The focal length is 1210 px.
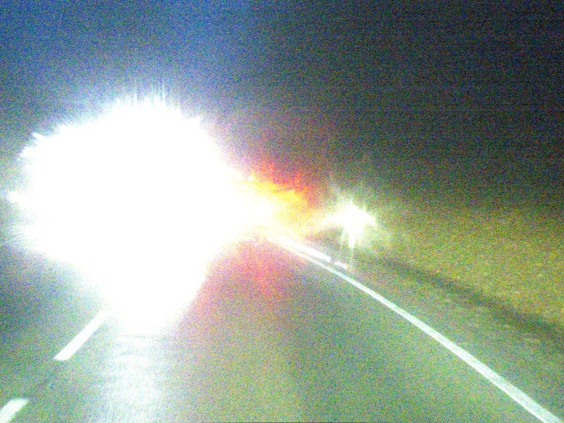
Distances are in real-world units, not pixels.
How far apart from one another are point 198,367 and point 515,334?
10.6ft

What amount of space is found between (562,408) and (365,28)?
3937 centimetres

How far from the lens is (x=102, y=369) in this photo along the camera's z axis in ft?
33.3

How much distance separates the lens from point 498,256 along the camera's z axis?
1973 centimetres

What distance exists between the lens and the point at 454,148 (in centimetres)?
3422

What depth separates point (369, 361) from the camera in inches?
422

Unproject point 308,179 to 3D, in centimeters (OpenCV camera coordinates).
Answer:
(64, -77, 2930)

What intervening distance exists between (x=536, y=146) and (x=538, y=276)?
10.6 m

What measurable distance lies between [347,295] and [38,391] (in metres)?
8.71

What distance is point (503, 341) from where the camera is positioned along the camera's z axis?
37.4ft

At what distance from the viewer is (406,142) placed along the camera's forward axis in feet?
140

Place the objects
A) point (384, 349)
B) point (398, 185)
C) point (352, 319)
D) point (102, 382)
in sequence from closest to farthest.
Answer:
point (102, 382)
point (384, 349)
point (352, 319)
point (398, 185)

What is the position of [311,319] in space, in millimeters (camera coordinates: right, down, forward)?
(346, 1248, 14001)

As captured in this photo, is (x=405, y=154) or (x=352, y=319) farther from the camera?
(x=405, y=154)

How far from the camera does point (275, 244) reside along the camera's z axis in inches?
1150

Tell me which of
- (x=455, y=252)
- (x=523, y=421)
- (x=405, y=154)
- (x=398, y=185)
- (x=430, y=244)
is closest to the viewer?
(x=523, y=421)

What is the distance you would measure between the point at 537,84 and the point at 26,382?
22522mm

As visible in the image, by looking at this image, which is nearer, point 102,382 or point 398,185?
point 102,382

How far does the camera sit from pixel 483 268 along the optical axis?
19.2m

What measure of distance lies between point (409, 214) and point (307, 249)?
334 cm

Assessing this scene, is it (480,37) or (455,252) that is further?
(480,37)

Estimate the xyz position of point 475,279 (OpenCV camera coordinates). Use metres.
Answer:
(3.03, 1.06, 18.94)

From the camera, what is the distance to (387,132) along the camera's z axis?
47721mm
